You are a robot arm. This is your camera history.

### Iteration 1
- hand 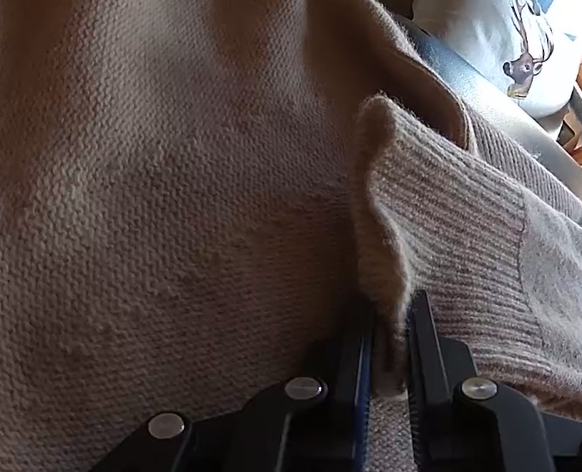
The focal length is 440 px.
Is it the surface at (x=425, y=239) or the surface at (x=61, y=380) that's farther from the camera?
surface at (x=425, y=239)
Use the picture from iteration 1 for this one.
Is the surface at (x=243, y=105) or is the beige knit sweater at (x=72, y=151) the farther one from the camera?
surface at (x=243, y=105)
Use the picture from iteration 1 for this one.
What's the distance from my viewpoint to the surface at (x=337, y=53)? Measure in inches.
6.4

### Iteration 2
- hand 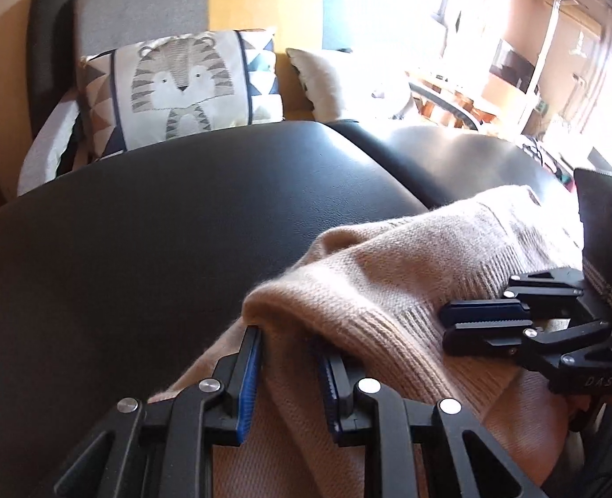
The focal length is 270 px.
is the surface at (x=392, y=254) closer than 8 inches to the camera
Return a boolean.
True
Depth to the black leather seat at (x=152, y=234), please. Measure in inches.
6.8

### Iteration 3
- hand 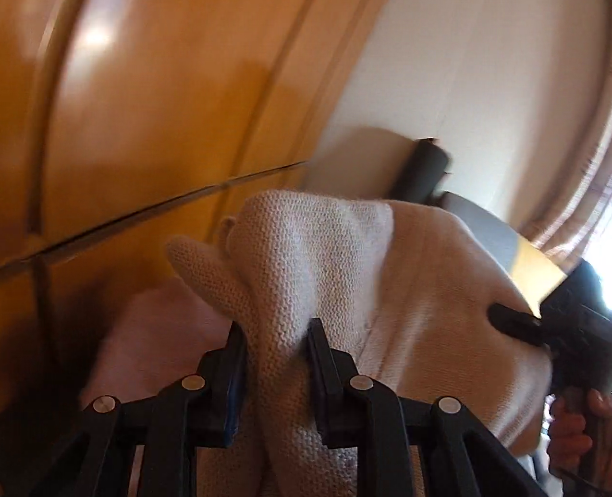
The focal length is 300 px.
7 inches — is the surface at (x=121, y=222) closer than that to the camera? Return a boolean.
False
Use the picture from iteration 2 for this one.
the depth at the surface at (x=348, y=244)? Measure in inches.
6.4
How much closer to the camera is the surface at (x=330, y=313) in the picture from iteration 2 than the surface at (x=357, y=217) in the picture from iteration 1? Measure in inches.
0.8
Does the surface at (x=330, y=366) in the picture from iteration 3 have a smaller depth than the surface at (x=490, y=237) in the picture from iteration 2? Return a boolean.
True
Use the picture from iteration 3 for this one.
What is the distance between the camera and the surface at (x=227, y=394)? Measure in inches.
2.9
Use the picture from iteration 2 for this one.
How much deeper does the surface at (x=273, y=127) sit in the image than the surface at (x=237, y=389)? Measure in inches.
9.0
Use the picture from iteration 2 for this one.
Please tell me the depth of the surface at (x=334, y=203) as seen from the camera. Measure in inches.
8.9
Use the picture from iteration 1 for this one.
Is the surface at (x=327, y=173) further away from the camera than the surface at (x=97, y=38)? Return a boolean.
True
